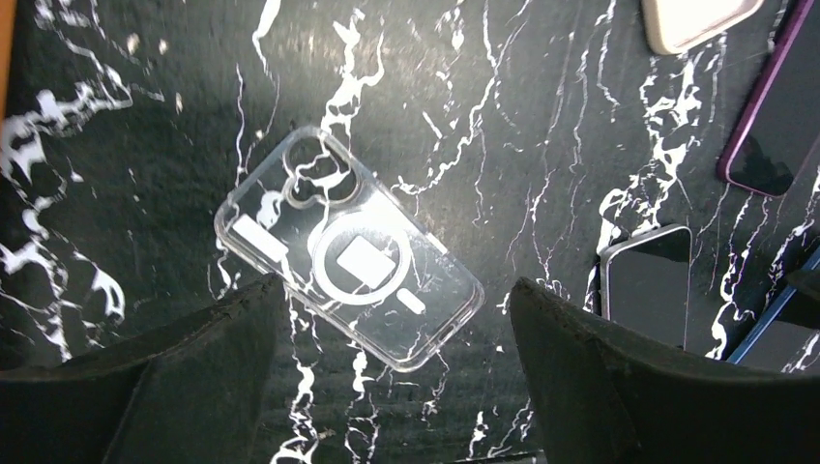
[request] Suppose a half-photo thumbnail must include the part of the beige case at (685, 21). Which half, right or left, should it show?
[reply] Right.
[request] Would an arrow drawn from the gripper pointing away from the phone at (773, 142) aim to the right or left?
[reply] Left.
